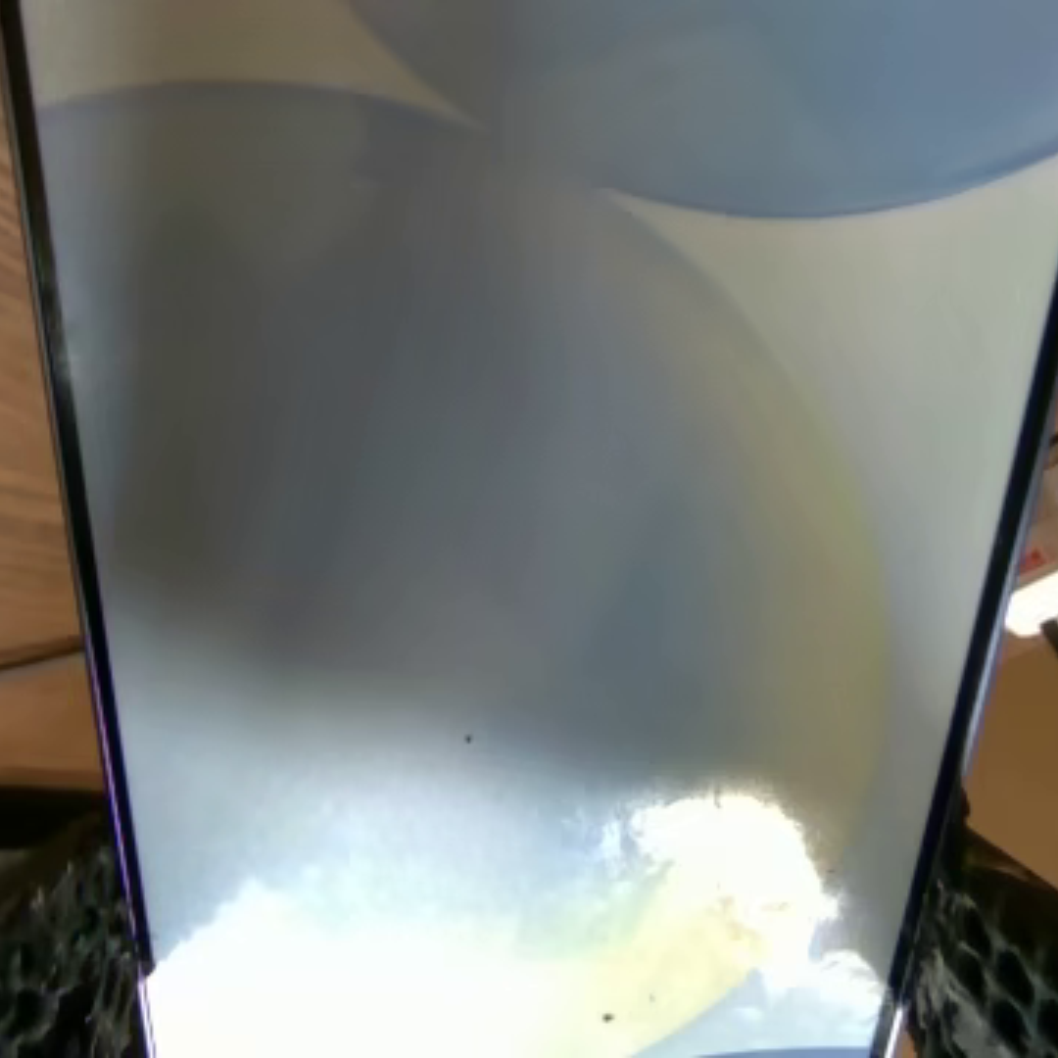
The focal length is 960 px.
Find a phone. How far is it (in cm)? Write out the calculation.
Pixel: (559, 292)
Opposite edges: (72, 529), (1021, 529)
Span in pixels = 1021 - 72 = 949 px
True span ≈ 7.4 cm
Depth = focal length × true span / span in pixels = 960 × 7.4 / 949 = 7.5 cm
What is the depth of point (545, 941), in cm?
8.9
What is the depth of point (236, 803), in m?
0.083
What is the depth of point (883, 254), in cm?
6.8
